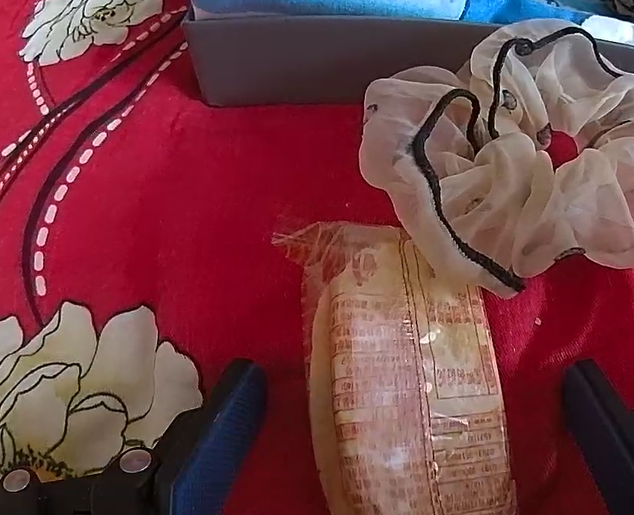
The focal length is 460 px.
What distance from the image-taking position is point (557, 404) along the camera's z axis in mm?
100

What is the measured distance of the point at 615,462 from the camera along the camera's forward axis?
6.9cm

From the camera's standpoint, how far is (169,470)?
0.248 ft

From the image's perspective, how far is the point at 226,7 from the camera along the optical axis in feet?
0.441

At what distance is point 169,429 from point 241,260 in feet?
0.191

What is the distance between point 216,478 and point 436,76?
0.112 meters

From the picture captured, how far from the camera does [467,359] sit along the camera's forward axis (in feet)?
0.318

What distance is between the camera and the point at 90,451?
0.111 metres

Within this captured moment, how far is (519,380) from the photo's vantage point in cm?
10.7

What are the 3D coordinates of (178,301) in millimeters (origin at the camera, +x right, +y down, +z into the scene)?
(-40, 13, 129)

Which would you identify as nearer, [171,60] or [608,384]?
[608,384]

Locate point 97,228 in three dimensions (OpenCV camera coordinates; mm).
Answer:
(-74, -9, 143)

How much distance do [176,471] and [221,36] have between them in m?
0.133

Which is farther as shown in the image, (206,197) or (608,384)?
(206,197)

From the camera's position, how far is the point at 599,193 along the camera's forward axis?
0.275 feet

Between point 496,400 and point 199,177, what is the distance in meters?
0.114

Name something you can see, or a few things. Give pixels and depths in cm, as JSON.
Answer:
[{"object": "white scrunchie", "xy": [524, 164], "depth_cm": 9.3}, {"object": "red bedspread", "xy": [53, 193], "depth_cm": 14.7}, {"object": "wrapped cake", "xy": [412, 425], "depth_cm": 8.8}, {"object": "grey tray", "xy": [352, 66], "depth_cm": 15.2}]
